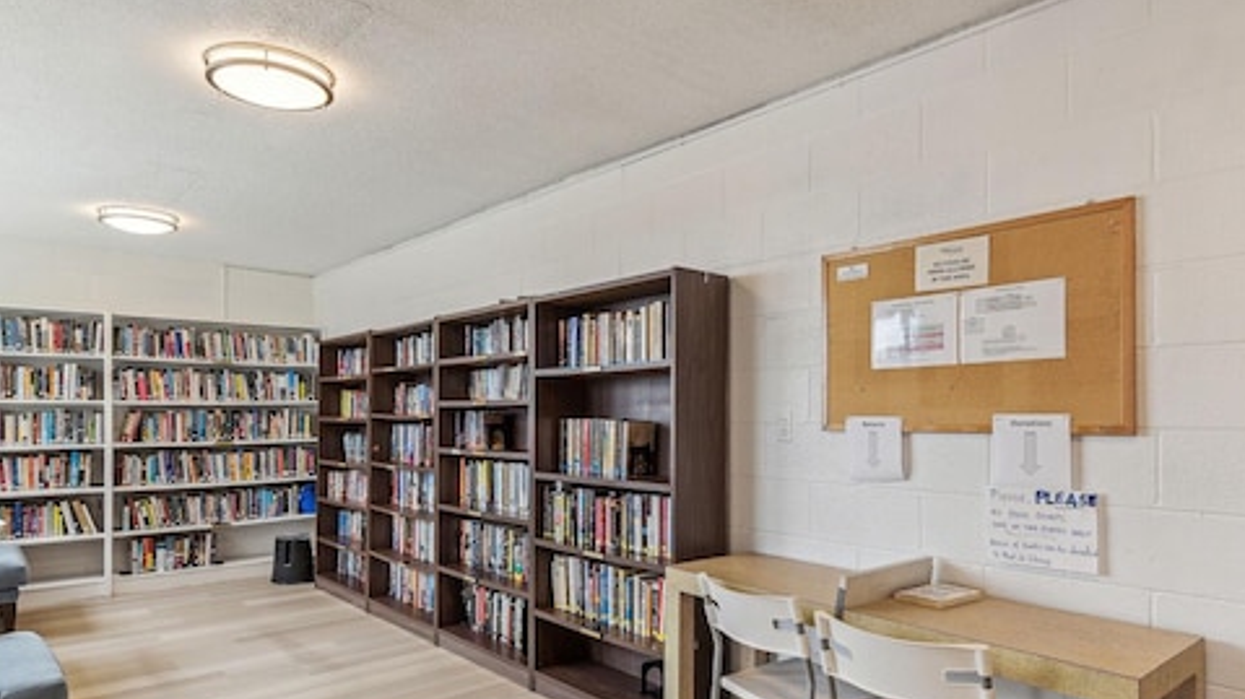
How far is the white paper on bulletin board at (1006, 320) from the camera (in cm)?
220.9
